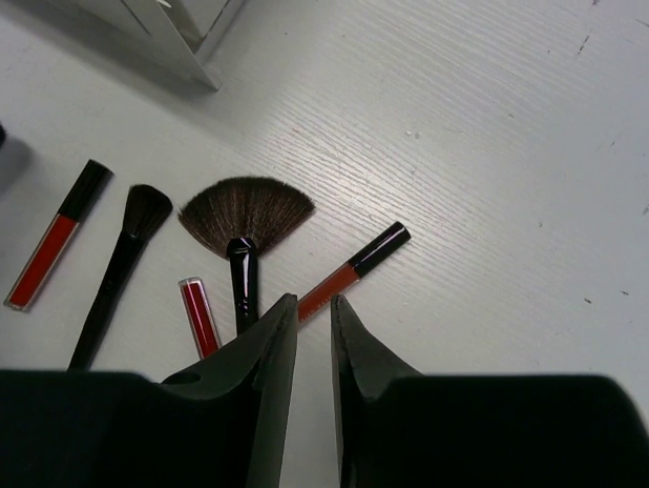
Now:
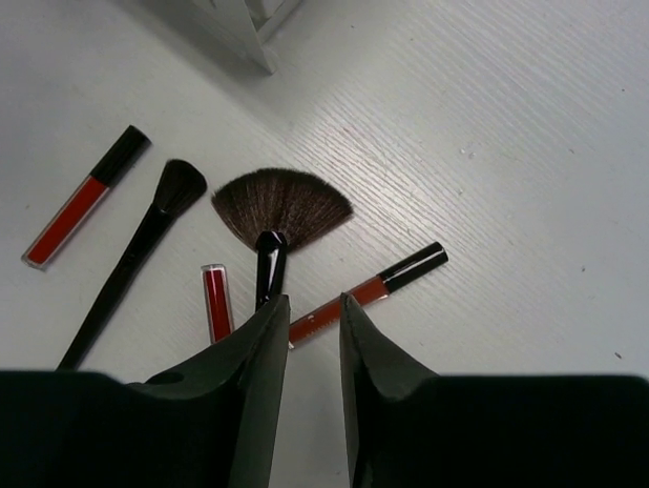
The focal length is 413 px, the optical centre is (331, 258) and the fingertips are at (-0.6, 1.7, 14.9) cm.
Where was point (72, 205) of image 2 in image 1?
[46, 245]
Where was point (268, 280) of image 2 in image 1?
[243, 285]
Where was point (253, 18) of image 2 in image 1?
[189, 40]
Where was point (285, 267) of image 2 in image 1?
[258, 270]
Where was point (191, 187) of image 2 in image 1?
[157, 209]
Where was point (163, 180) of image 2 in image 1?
[129, 206]
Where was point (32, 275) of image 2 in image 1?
[16, 318]
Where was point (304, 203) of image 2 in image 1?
[266, 206]
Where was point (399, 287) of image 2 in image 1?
[369, 270]
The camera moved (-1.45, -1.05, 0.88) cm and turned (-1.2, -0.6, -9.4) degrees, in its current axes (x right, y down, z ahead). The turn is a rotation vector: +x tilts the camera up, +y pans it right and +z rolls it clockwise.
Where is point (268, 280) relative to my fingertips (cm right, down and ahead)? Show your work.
Match in image 1: (243, 285)
Lens distortion: small
Without the rotation = (243, 285) rotated by (1.2, 0.6, 9.4) degrees = (245, 262)
Shift in x = 245 - 268 = -23 px
Pixels from centre = 245 - 331 = -86 px
Depth = (focal length * move right - pixels from centre * move ahead) / shift = (413 * (-1.45) - (-86) * 0.88) / (-23) = (-598.85 - (-75.68)) / (-23) = -523.17 / (-23) = 22.7 cm
Right of the camera = (x - centre x) * depth / focal length = (268 - 331) * 22.7 / 413 = -3.5 cm
Down from the camera = (y - centre y) * depth / focal length = (280 - 258) * 22.7 / 413 = 1.2 cm
Offset = (right, down, depth) - fingertips = (-3.5, 1.2, 22.7) - (-0.6, 1.7, 14.9) = (-2.9, -0.5, 7.8) cm
Between the fingers? no
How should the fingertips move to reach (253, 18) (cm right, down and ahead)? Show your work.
Match in image 1: (189, 40)
Lens distortion: small
Without the rotation = (189, 40) rotated by (1.2, 0.6, 9.4) degrees = (231, 9)
Shift in x = 231 - 253 = -22 px
Pixels from centre = 231 - 331 = -100 px
Depth = (focal length * move right - pixels from centre * move ahead) / shift = (413 * (-1.45) - (-100) * 0.88) / (-22) = (-598.85 - (-88)) / (-22) = -510.85 / (-22) = 23.2 cm
Right of the camera ≈ -4.4 cm
Down from the camera ≈ -13.7 cm
Offset = (right, down, depth) - fingertips = (-4.4, -13.7, 23.2) - (-0.6, 1.7, 14.9) = (-3.8, -15.4, 8.3) cm
Between the fingers? no
